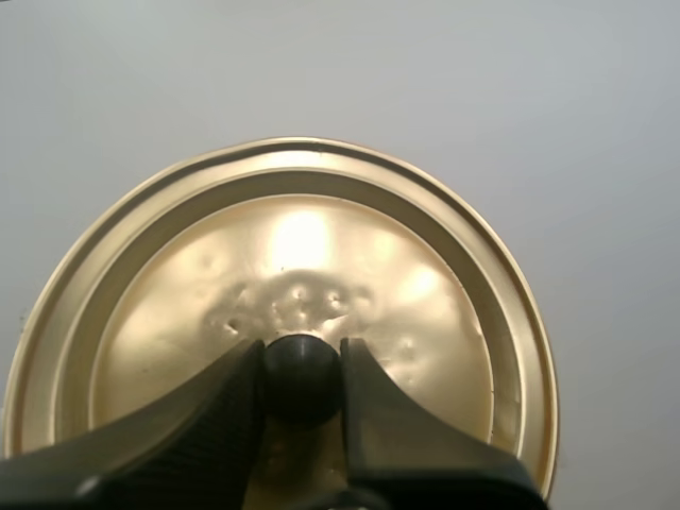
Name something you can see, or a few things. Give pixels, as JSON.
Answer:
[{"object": "lid", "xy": [319, 234]}]

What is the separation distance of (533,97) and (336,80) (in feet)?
0.41

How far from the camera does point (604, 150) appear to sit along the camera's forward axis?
25.2cm

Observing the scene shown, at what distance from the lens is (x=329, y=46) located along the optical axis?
257 millimetres

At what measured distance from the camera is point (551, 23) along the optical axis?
0.28m

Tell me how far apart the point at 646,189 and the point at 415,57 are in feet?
0.53

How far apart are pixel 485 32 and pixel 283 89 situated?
0.469 feet

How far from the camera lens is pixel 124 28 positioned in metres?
0.25

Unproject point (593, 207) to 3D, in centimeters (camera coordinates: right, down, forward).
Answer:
(14.3, -2.7, 23.8)

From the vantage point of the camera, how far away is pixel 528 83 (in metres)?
0.26

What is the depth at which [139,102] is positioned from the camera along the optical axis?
0.23 m

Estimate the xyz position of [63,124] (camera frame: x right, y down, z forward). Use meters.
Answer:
(-0.154, -0.070, 0.221)

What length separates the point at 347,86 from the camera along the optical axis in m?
0.25

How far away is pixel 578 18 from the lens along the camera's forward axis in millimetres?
286

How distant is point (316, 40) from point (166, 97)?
97mm

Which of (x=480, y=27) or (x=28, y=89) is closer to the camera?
(x=28, y=89)
